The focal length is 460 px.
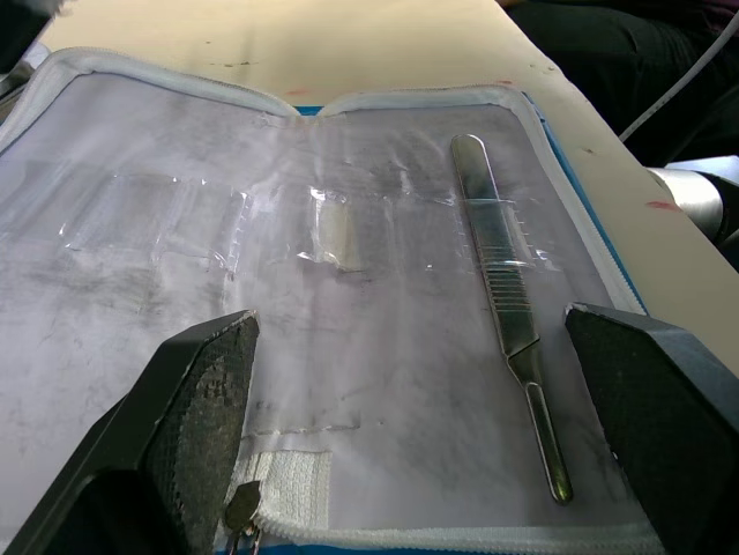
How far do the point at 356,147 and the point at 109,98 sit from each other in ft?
0.30

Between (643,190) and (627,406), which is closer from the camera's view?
(627,406)

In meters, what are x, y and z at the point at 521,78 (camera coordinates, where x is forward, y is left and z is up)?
(0.206, -0.069, 0.091)

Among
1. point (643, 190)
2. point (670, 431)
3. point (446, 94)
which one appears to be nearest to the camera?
point (670, 431)

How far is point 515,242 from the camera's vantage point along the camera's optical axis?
118mm

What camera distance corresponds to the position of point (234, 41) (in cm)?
27.0

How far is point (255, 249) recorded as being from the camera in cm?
11.9

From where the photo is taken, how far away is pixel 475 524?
0.239 feet

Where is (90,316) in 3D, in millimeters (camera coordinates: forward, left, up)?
(100, 62, -9)

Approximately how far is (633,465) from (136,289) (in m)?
0.11

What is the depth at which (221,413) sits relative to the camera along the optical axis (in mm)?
78

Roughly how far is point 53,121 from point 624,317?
180mm

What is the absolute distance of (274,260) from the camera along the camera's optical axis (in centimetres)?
11.6

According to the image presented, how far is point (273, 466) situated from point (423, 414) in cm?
2.9

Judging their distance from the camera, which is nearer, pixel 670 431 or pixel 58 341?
pixel 670 431

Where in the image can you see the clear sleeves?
(173,220)

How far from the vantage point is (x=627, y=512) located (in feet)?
0.25

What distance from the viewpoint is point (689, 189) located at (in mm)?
311
